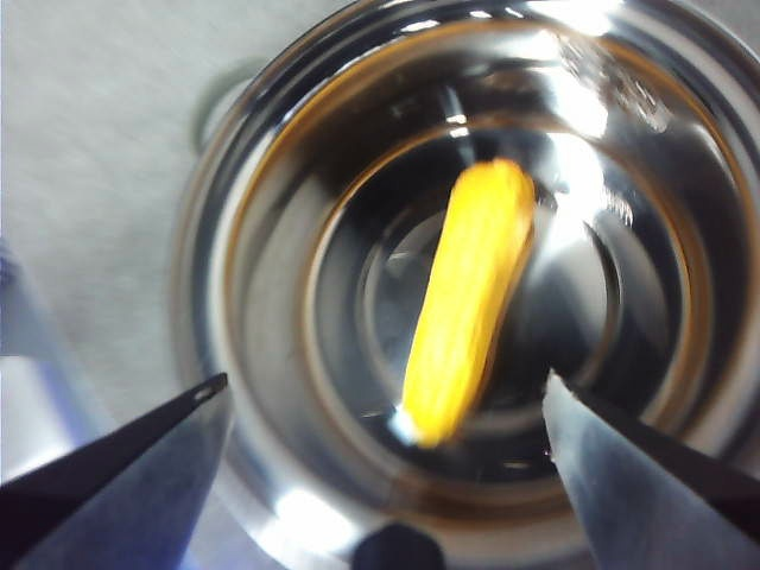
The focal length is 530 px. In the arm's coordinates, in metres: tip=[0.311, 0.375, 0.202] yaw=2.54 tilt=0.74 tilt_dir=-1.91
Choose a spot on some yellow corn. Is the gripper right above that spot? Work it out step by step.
Yellow corn: at (470, 297)
Where the gripper would land: (443, 424)
Error right in the picture ≈ 0.014 m
Error up in the picture ≈ 0.053 m
Picture right, in the arm's axes = (cos(yaw), sin(yaw)) = (cos(2.54), sin(2.54)) = (-0.824, 0.566)
Picture up, in the arm's axes = (-sin(yaw), cos(yaw)) = (-0.566, -0.824)
Move = error right × picture right + error up × picture up = 0.014 × (-0.824, 0.566) + 0.053 × (-0.566, -0.824) = (-0.042, -0.036) m
Target = tip + move = (0.311, 0.375) + (-0.042, -0.036) = (0.269, 0.339) m
Length of the move = √((-0.042)² + (-0.036)²) = 0.055 m
Lined up (within 0.02 m)? 0.055 ≥ 0.02, so no
